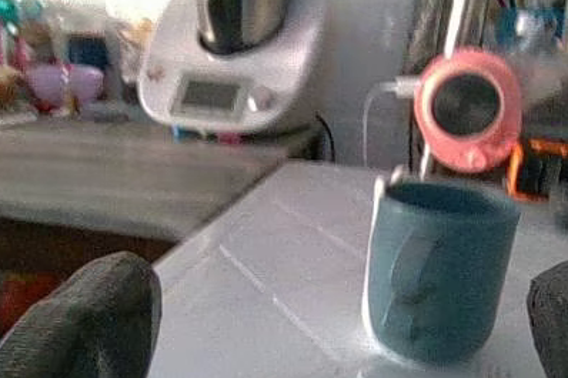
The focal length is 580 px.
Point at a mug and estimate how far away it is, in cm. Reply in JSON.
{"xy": [440, 236], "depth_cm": 28.2}
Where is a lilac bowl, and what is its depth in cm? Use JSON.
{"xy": [44, 79], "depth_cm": 104.4}
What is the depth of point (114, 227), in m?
0.553
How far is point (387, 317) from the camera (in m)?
0.315
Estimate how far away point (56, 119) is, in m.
0.989
